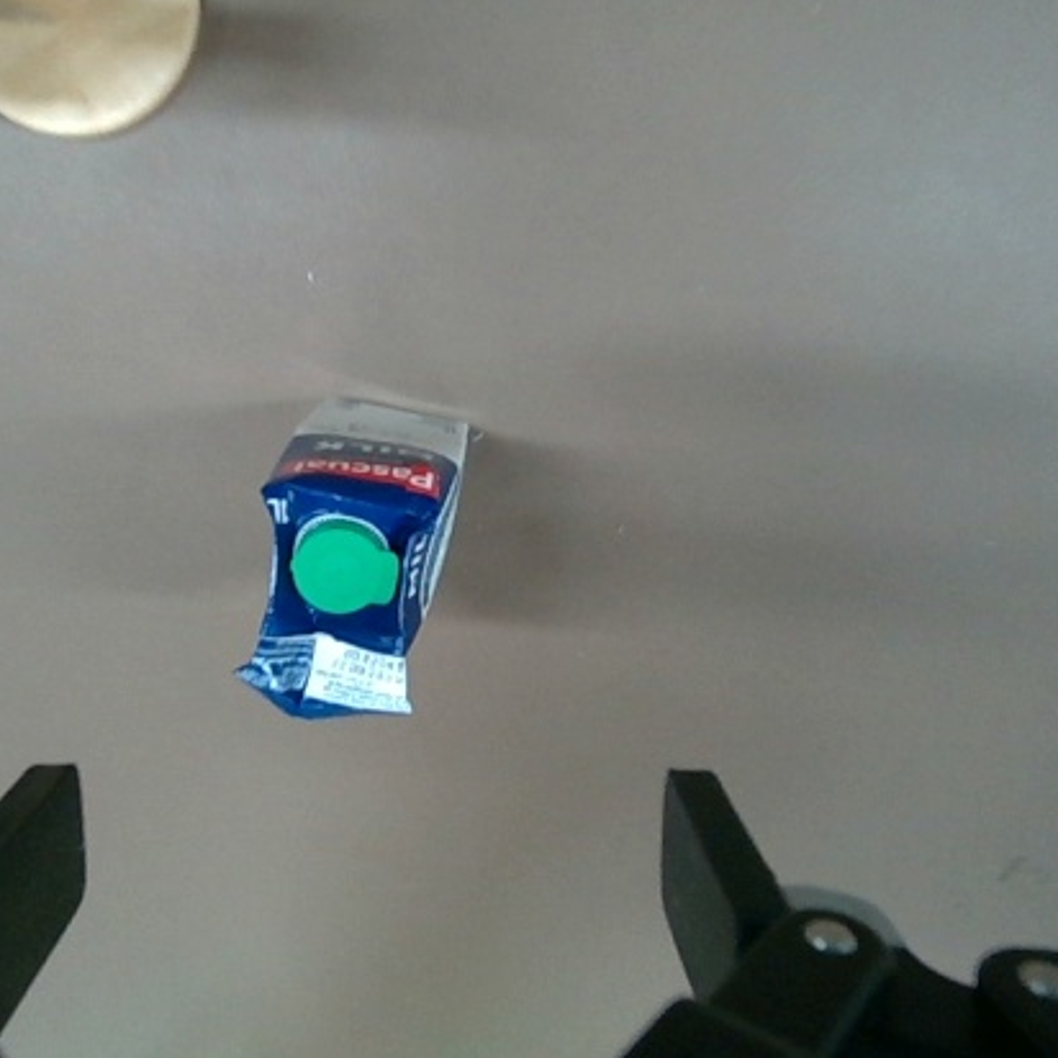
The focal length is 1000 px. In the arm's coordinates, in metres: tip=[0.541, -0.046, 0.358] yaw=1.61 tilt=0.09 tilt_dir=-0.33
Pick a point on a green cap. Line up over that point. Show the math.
Green cap: pixel (342, 568)
Where the gripper would land: (421, 544)
Gap right in the picture: about -0.026 m
Gap up in the picture: about -0.006 m
Picture right, in the arm's axes = (cos(yaw), sin(yaw)) = (cos(1.61), sin(1.61)) = (-0.039, 0.999)
Picture up, in the arm's axes = (-sin(yaw), cos(yaw)) = (-0.999, -0.039)
Move = gap right * picture right + gap up * picture up = -0.026 * (-0.039, 0.999) + (-0.006) * (-0.999, -0.039) = (0.007, -0.026) m
Goal = tip + move = (0.541, -0.046) + (0.007, -0.026) = (0.548, -0.072) m
Length of the move = sqrt(0.007^2 + (-0.026)^2) = 0.027 m
Already lined up (within 0.02 m)? 0.027 >= 0.02, so no
